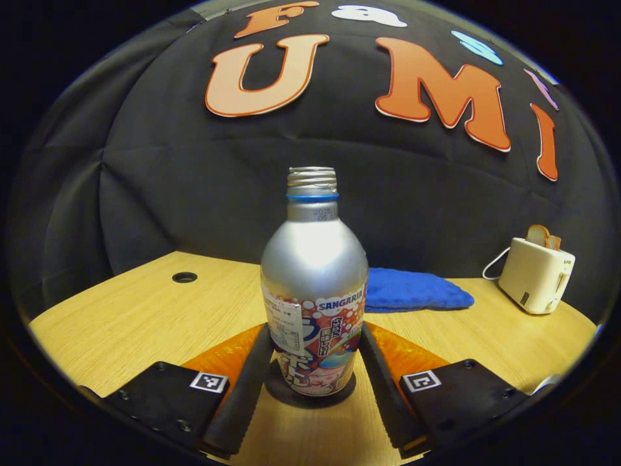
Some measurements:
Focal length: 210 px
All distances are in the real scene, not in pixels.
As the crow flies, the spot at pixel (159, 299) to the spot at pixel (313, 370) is 29.2 centimeters.
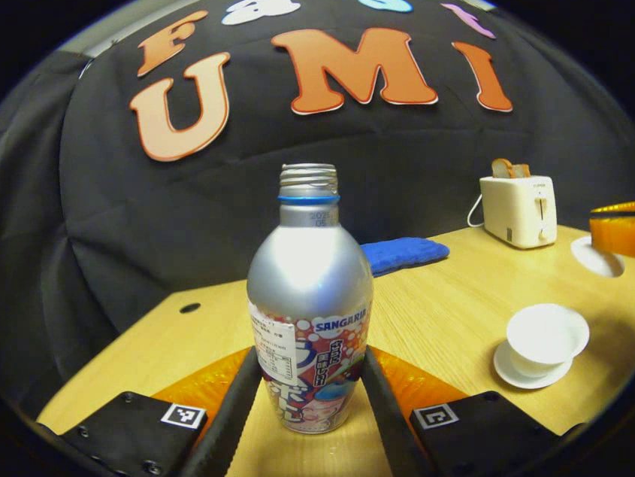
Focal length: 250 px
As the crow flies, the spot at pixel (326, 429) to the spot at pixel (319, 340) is 10.6 centimeters.
